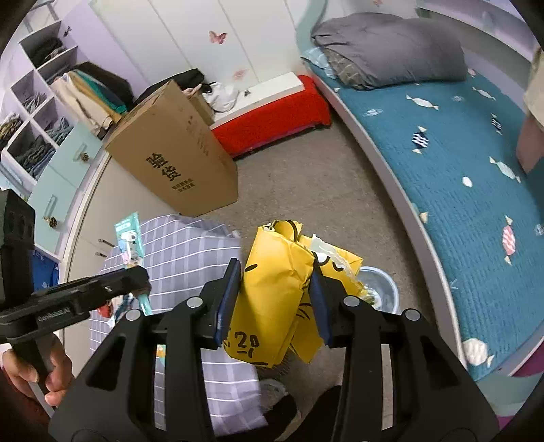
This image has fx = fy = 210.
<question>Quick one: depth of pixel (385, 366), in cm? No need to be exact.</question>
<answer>approximately 60 cm</answer>
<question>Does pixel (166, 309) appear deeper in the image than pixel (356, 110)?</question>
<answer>no</answer>
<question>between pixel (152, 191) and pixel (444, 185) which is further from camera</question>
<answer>pixel (152, 191)</answer>
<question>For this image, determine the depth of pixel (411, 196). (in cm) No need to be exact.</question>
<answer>approximately 55 cm</answer>
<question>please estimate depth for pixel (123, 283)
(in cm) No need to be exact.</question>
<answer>approximately 12 cm</answer>
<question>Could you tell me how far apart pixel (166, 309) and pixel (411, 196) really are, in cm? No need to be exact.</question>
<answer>approximately 71 cm</answer>
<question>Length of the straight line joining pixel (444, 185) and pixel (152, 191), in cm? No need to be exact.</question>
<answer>approximately 148 cm</answer>
